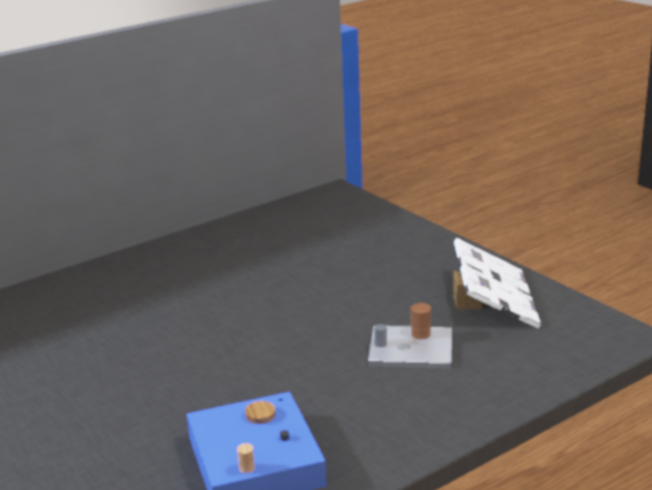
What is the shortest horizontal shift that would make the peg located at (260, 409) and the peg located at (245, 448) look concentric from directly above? 3.7 in
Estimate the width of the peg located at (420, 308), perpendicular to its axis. 1.0 in
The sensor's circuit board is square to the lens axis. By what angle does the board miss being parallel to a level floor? 64°
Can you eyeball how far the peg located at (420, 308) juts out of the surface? 1.6 in
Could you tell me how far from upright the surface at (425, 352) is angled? 90°
